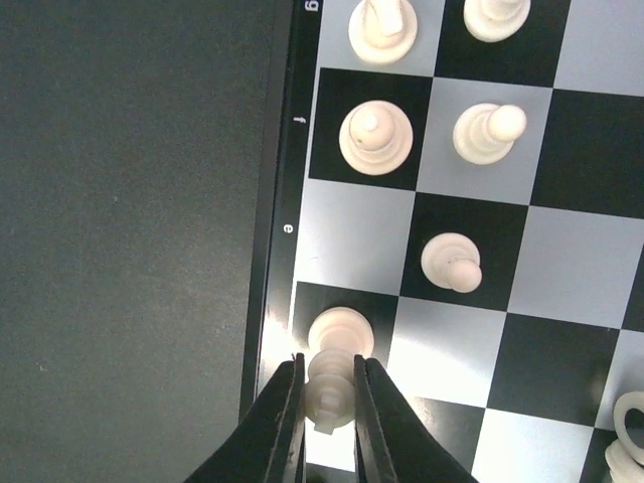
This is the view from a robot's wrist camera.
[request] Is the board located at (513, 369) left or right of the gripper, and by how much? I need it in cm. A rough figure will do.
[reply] right 6
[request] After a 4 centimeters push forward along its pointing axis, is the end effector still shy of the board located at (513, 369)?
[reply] Nope
